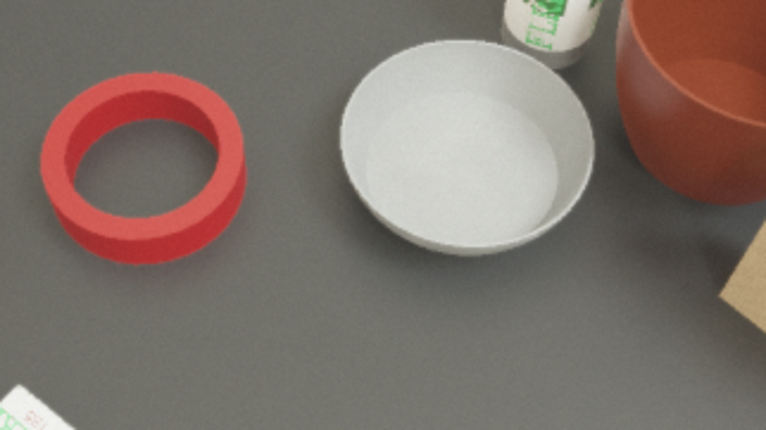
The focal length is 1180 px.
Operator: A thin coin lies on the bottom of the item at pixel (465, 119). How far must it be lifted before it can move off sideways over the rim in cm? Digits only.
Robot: 2.7
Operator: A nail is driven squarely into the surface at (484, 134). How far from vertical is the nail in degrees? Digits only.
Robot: 0
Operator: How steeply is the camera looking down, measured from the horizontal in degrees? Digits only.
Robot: 59
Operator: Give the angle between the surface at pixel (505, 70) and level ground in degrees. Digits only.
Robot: 69
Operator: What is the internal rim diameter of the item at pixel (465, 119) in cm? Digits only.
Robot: 11.9
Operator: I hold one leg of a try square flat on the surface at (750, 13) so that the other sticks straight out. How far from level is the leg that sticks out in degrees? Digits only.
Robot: 16
